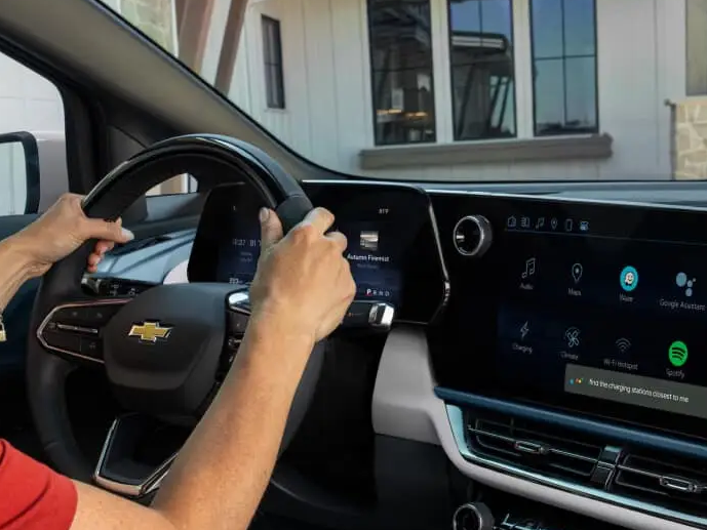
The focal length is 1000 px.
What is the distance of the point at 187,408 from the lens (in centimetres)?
139

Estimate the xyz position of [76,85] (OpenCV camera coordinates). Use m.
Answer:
(-0.54, -0.35, 1.90)

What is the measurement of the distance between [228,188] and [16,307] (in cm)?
48

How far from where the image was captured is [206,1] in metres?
7.43

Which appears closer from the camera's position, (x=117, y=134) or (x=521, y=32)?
(x=117, y=134)

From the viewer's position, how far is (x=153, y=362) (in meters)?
1.40

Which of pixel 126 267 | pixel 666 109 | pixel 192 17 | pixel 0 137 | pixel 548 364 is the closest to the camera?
pixel 548 364

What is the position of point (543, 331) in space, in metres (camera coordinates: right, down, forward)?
(0.27, 0.09, 1.47)

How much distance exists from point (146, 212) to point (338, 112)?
32.5 feet

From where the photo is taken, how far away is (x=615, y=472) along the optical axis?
4.46 ft

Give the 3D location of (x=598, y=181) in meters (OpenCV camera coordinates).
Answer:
(0.49, -0.17, 2.09)

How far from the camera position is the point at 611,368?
1392 millimetres

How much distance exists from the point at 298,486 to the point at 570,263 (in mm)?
578

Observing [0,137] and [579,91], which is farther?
[579,91]

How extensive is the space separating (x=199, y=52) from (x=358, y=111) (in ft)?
16.2

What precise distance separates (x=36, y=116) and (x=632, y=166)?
9715mm

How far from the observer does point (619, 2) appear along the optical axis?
11.6m

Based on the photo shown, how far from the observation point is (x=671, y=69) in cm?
1147

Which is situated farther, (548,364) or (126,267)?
(126,267)

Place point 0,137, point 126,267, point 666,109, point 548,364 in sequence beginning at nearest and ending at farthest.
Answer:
point 548,364 → point 126,267 → point 0,137 → point 666,109

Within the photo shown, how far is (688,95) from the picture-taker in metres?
10.4

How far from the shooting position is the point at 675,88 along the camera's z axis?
11.4 metres

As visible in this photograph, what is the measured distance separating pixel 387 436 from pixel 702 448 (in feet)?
1.63
